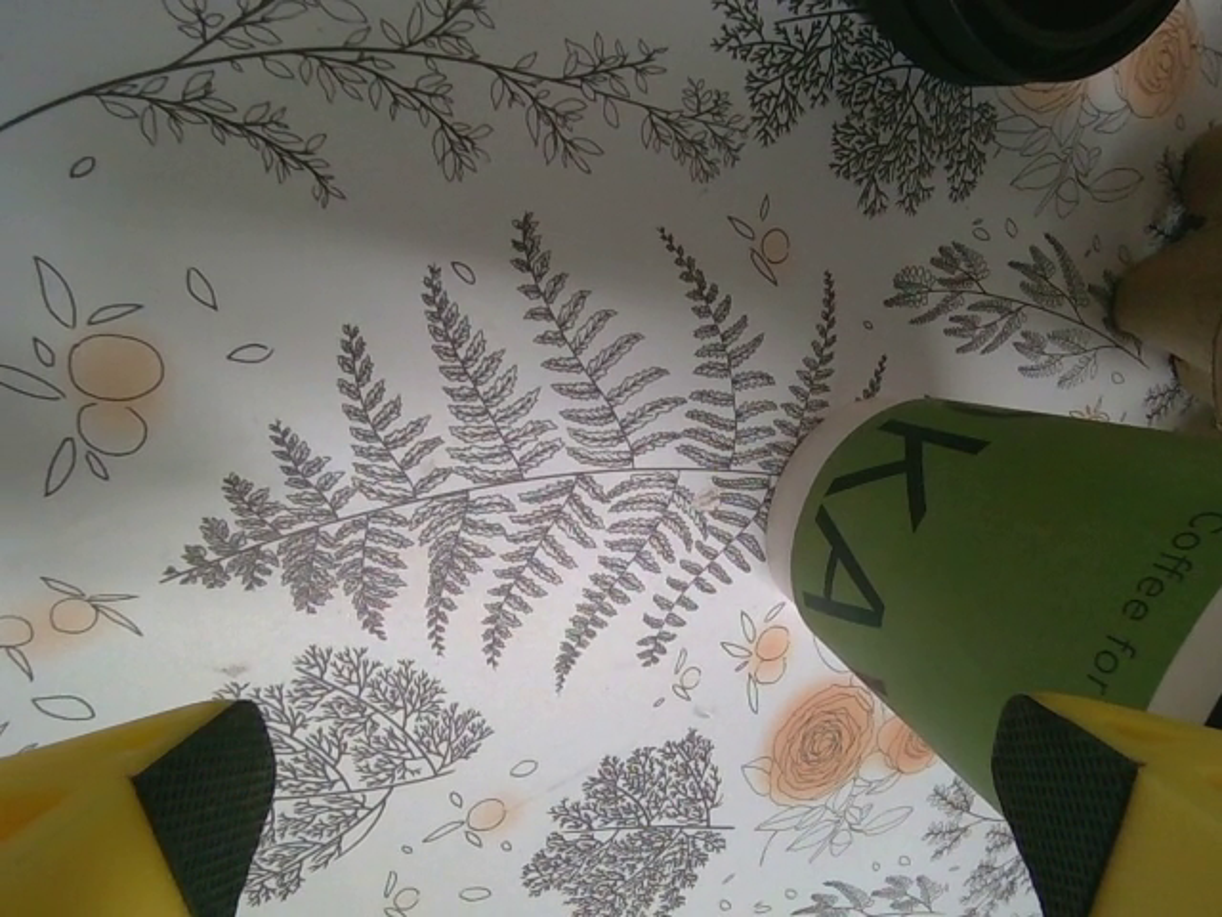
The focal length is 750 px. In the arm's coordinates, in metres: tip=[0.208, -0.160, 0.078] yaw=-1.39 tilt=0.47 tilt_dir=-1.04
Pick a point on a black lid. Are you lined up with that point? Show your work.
Black lid: at (974, 42)
Where the gripper would land: (484, 543)
Error right in the image ≈ 0.086 m
Error up in the image ≈ 0.092 m
Image right, in the arm's axes = (cos(yaw), sin(yaw)) = (cos(-1.39), sin(-1.39)) = (0.180, -0.984)
Image up, in the arm's axes = (-sin(yaw), cos(yaw)) = (0.984, 0.180)
Move = error right · image right + error up · image up = 0.086 · (0.180, -0.984) + 0.092 · (0.984, 0.180) = (0.106, -0.068) m
New position = tip + move = (0.208, -0.160) + (0.106, -0.068) = (0.314, -0.228) m
Distance to move = √(0.106² + (-0.068)²) = 0.126 m
Lined up (within 0.02 m)? 0.126 ≥ 0.02, so no
